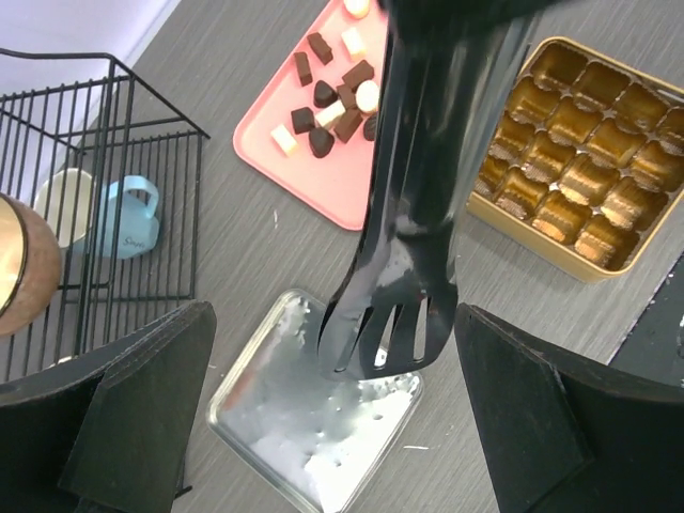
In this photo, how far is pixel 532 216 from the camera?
424 mm

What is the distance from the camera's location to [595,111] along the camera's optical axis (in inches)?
15.63

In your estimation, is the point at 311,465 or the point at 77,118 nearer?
the point at 311,465

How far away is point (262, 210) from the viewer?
1.662 ft

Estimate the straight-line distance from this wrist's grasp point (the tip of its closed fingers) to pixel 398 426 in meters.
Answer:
0.322

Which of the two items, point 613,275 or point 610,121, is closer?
point 613,275

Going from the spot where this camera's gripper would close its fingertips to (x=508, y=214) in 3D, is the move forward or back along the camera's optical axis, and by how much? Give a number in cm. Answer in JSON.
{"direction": "forward", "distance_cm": 23.7}

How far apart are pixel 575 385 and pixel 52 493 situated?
92 millimetres

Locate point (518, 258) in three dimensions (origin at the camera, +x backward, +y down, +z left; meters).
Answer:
(-0.432, -0.001, -0.181)

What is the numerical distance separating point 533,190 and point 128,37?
59.1 centimetres

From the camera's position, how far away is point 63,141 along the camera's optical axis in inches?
21.74

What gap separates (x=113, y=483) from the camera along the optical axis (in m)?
0.083

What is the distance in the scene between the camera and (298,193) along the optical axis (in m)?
0.497

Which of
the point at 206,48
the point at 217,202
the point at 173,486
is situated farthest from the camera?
the point at 206,48

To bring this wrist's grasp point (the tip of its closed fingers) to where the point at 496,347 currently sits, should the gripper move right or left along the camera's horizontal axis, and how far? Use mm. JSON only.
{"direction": "right", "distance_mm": 44}

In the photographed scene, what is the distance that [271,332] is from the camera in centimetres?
47.4

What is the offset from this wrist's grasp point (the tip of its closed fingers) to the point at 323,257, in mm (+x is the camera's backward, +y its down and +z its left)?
(-329, -20, 19)

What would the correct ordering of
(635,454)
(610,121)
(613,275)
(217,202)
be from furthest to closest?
(217,202) → (610,121) → (613,275) → (635,454)

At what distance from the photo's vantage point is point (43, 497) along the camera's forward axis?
0.067 meters

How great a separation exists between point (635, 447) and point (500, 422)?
0.167ft

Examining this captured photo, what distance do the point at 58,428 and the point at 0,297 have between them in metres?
0.370

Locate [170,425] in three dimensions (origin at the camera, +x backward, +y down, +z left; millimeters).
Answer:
(-111, 44, 46)

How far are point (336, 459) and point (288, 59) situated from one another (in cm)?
47.2

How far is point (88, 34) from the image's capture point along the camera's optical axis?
559 mm

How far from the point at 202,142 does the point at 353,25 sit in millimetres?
243

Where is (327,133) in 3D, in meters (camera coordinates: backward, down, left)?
(-0.492, -0.148, 0.018)
